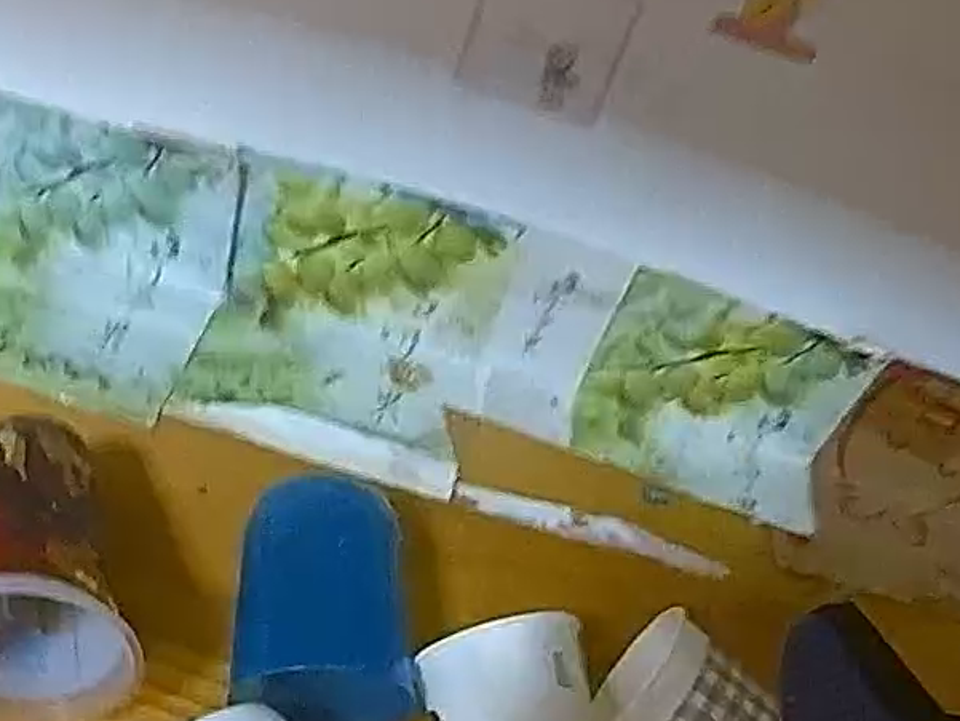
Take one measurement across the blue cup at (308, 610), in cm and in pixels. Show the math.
Real span ≈ 6.6 cm
Endpoints: (235, 621), (401, 598)
Apparent span = sqrt((401 - 235)^2 + (621 - 598)^2) = 168 px
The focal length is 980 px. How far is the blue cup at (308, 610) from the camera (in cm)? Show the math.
Depth = focal length * real span / apparent span = 980 * 6.6 / 168 = 38.5 cm
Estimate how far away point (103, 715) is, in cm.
36.2
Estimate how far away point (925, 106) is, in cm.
40.6
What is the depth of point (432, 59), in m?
0.45
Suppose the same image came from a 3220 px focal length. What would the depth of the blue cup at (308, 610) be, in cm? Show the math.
Depth = focal length * real span / apparent span = 3220 * 6.6 / 168 = 126.5 cm
